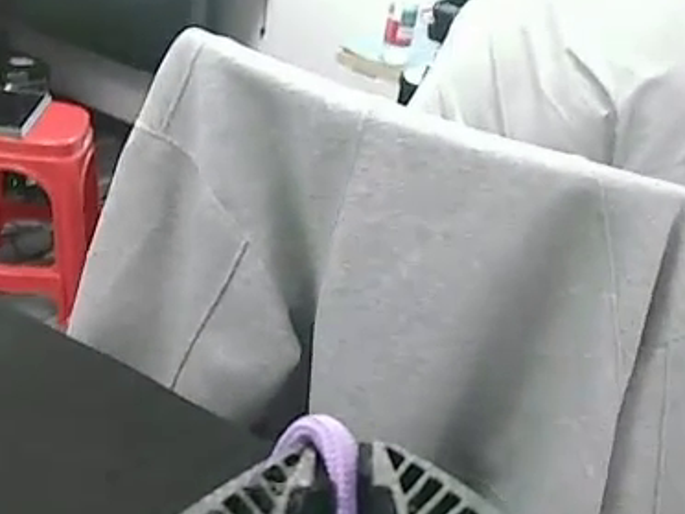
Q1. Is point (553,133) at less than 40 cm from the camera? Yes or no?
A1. No

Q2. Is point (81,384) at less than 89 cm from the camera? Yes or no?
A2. Yes

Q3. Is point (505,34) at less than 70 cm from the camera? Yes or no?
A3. No

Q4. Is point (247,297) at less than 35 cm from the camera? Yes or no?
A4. No

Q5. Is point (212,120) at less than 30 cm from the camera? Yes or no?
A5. No

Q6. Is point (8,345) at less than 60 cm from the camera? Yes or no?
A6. No

